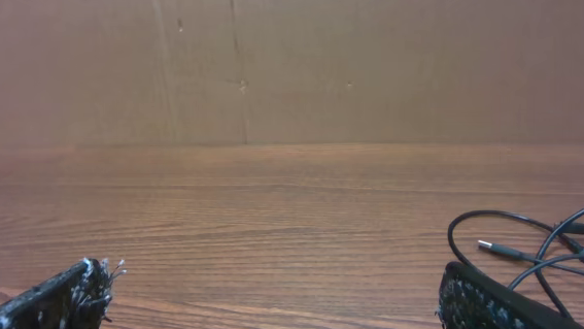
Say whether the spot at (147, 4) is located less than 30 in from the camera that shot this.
Yep.
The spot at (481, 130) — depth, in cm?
59.2 cm.
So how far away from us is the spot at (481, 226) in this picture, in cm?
39.6 cm.
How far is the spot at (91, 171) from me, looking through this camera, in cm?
58.8 cm.
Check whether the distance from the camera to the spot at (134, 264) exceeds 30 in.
Nope.
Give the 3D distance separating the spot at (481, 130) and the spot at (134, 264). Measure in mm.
580 mm.
